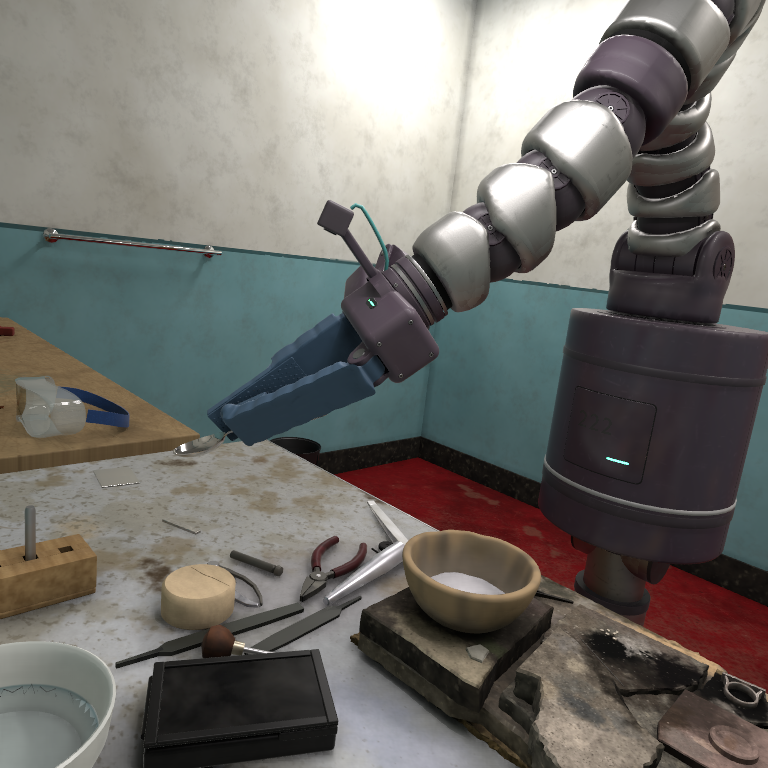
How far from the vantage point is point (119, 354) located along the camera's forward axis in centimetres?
224.6

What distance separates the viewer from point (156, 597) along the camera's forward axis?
523 mm

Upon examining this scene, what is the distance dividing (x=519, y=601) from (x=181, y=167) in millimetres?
2237

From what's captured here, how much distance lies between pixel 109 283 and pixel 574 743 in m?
2.212

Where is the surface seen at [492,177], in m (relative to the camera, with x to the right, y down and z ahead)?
(0.090, -0.171, 0.493)

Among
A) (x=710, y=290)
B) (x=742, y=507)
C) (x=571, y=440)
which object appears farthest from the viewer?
(x=742, y=507)

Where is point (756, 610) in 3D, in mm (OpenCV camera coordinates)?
(1389, 845, 2222)

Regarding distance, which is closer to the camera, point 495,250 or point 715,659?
point 495,250

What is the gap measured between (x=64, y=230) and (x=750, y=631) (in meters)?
2.740

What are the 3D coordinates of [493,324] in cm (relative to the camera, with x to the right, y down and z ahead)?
(57.3, -31.2, 312.0)

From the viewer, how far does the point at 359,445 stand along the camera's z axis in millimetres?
3217

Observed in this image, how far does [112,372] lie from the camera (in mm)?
2243

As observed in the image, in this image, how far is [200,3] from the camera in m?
2.166

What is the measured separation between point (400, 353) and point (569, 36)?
2.877 metres

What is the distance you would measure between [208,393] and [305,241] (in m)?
0.806

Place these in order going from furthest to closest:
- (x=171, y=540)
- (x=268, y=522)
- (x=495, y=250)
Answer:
(x=268, y=522) → (x=171, y=540) → (x=495, y=250)

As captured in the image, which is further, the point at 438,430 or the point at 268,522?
the point at 438,430

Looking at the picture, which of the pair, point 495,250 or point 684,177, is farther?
point 684,177

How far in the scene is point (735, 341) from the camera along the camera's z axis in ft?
2.610

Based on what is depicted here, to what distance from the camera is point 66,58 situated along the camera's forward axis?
192.5 cm

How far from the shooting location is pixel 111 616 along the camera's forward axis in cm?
49.0

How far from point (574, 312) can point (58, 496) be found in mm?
760

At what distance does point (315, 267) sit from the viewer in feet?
9.073
